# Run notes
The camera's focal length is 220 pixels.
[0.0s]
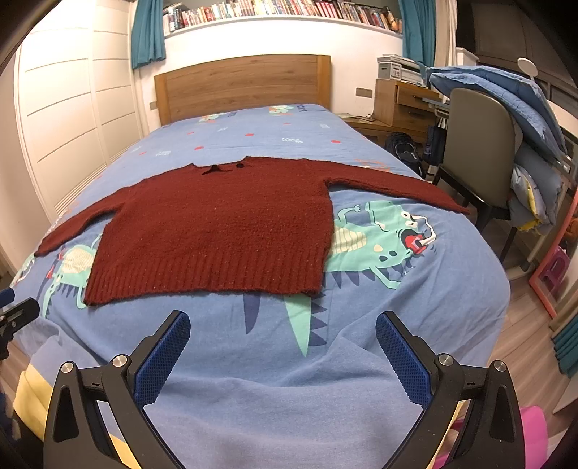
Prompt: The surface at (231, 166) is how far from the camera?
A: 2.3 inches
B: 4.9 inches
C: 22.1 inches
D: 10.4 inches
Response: C

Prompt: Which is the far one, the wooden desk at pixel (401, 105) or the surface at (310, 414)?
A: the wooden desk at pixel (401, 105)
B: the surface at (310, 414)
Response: A

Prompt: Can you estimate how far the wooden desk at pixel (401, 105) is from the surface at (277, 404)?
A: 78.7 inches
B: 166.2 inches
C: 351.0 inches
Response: A

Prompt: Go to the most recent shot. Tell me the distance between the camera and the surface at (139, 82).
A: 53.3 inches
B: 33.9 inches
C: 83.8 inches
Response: A

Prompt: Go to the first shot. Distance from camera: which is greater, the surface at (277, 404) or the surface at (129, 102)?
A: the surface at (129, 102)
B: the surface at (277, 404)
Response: A

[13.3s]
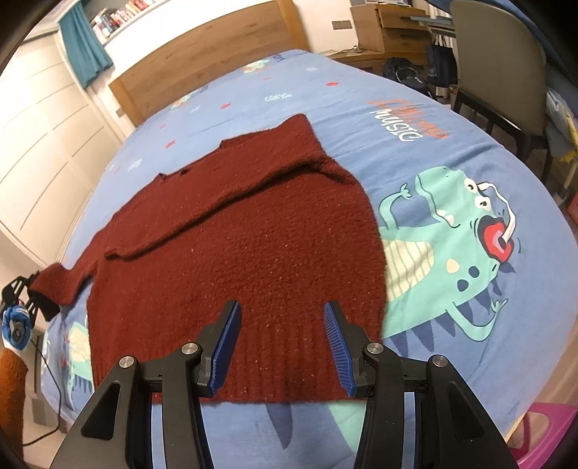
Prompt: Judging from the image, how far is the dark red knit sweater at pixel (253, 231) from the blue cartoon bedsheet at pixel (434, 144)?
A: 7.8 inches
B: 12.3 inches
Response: B

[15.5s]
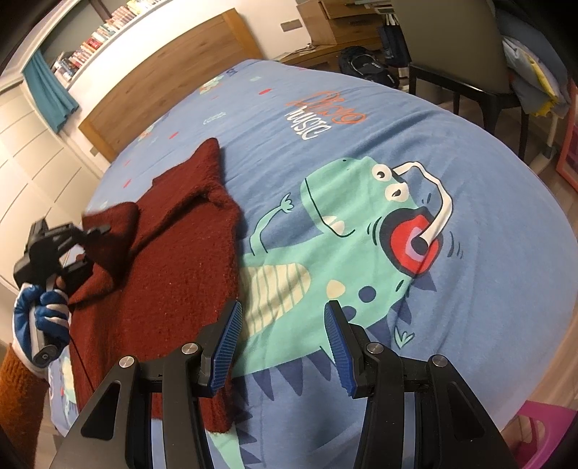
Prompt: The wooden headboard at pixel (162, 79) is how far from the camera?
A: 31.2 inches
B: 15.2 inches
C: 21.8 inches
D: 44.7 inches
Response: D

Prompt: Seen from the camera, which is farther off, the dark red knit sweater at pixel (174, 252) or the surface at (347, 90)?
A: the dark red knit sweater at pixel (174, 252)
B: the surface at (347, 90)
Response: B

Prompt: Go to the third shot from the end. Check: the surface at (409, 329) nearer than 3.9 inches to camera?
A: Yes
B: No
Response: B

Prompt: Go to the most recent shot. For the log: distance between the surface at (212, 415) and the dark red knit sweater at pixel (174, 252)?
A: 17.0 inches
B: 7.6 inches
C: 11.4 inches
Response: B

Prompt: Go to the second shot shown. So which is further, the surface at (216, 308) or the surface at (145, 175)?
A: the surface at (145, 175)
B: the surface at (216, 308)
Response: A

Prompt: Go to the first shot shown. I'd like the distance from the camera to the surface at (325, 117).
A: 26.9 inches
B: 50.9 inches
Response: B

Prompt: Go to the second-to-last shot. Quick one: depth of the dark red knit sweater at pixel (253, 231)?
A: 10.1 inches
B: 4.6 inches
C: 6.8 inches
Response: A

